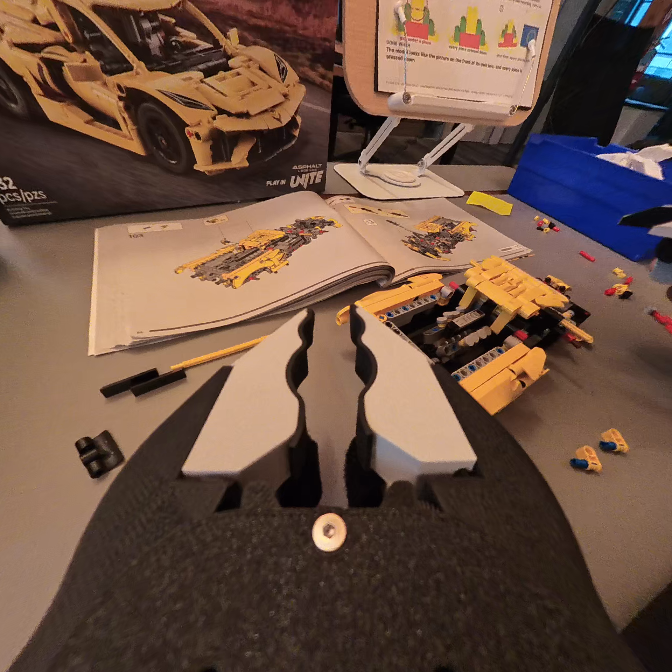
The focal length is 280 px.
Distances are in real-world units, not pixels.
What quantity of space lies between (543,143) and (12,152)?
730mm

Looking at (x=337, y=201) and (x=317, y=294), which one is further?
(x=337, y=201)

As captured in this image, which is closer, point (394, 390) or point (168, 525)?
point (168, 525)

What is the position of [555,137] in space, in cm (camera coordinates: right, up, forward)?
(43.0, 38.8, 55.1)

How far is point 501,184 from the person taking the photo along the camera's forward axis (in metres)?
0.630

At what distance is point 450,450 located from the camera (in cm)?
6.8

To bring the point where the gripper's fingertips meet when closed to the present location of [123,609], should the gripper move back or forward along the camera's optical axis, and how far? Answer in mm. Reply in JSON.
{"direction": "back", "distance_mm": 111}

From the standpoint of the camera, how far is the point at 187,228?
0.329 meters

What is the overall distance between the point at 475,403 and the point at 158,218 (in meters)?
0.398

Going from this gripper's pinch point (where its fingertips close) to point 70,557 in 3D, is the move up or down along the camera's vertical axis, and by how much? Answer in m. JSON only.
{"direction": "down", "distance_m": 0.116}

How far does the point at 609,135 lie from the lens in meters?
1.237

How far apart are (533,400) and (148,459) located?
0.259m

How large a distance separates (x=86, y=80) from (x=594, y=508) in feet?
1.706

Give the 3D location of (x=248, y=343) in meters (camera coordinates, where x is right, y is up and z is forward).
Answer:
(-0.069, -0.006, 0.223)

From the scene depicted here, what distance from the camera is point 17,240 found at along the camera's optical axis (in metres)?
0.279

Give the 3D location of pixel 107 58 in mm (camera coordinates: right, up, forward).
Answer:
(-206, 250, 255)

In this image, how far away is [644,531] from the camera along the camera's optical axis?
0.169 m

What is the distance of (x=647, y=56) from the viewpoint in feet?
9.538

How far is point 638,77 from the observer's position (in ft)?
9.799

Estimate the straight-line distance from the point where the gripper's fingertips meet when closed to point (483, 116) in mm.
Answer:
476

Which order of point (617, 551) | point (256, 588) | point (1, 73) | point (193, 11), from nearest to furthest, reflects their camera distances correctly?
point (256, 588)
point (617, 551)
point (1, 73)
point (193, 11)

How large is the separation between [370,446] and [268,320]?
0.639 ft

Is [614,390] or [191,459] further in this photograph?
[614,390]

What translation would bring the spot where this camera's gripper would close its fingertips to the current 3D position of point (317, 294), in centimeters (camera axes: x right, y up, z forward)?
(-1.7, 2.4, 11.1)

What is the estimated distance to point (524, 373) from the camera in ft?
0.623

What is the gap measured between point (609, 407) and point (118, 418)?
365 millimetres

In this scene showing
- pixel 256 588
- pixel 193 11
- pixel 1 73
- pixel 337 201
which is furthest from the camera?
pixel 337 201
